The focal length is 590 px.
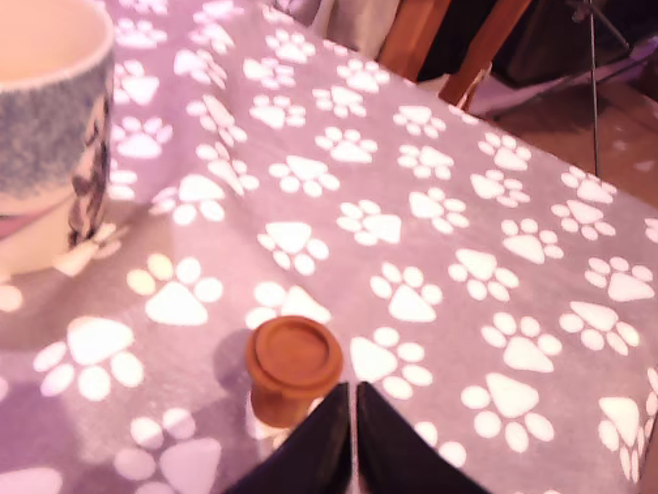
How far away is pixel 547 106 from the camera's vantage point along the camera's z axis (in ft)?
7.005

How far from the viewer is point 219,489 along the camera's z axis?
6.82 inches

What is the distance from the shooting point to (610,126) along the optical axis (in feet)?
6.937

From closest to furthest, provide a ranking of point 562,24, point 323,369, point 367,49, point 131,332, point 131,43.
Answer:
1. point 323,369
2. point 131,332
3. point 131,43
4. point 367,49
5. point 562,24

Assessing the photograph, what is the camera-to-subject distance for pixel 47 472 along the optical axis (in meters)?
0.165

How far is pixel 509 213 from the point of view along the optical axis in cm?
31.0

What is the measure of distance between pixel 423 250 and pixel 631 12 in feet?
6.543

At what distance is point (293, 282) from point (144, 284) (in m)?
0.057

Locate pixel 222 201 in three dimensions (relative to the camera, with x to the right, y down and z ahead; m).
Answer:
(-0.045, -0.019, 0.251)

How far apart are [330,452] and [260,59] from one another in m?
0.318

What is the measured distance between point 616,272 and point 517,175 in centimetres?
7.9

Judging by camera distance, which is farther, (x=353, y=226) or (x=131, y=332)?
(x=353, y=226)

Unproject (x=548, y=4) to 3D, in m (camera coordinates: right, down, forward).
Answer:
(0.721, -0.793, 1.977)

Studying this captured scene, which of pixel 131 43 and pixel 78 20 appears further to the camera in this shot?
pixel 131 43

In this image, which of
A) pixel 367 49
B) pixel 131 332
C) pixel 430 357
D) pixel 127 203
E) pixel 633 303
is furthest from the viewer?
pixel 367 49

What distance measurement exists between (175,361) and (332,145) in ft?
0.534

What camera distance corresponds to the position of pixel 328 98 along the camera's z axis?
0.356 meters

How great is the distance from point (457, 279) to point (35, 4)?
0.653ft

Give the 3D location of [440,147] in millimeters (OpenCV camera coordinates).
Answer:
(65, -58, 344)

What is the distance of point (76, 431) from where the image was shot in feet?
0.571

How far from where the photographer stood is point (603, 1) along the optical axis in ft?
5.777

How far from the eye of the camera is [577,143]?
1.973 m
